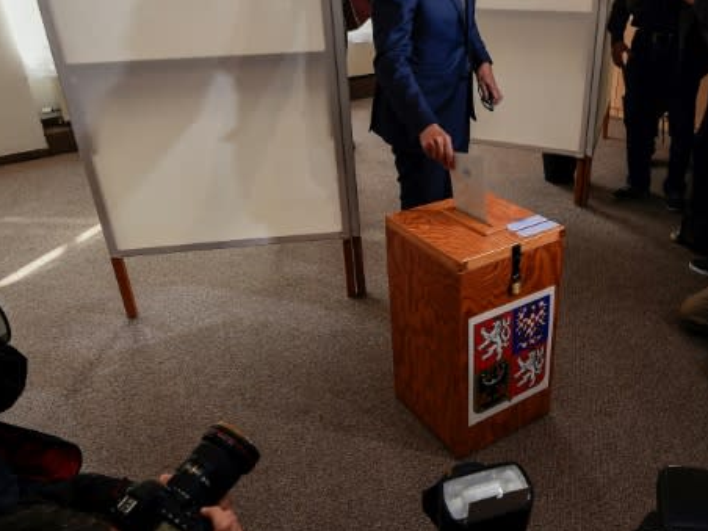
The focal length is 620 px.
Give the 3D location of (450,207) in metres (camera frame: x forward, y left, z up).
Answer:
(1.73, -0.28, 0.17)

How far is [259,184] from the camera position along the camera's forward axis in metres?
2.26

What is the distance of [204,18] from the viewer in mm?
1938

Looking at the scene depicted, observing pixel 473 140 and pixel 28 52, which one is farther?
pixel 28 52

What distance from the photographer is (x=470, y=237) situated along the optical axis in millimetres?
1556

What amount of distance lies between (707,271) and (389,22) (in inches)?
67.9

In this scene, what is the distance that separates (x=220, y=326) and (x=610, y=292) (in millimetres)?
1550

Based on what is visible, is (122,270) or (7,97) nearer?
(122,270)

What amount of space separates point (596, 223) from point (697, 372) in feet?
3.81

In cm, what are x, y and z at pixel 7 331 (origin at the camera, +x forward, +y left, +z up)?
(113, 58, -11)

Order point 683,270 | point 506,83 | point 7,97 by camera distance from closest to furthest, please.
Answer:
point 683,270 → point 506,83 → point 7,97

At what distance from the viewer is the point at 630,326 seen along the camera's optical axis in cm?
224

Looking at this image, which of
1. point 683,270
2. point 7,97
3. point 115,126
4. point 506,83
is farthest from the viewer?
point 7,97

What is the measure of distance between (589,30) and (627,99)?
487 mm

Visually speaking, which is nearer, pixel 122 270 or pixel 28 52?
pixel 122 270

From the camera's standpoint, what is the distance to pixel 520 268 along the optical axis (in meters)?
1.53

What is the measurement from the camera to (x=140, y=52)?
1973 mm

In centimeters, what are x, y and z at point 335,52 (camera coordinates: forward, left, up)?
(200, 6, 70)

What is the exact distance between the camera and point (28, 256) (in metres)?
3.15

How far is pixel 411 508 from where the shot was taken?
1.64 metres

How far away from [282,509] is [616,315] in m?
1.40

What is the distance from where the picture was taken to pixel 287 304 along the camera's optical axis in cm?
256

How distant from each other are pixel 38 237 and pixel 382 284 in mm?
1854
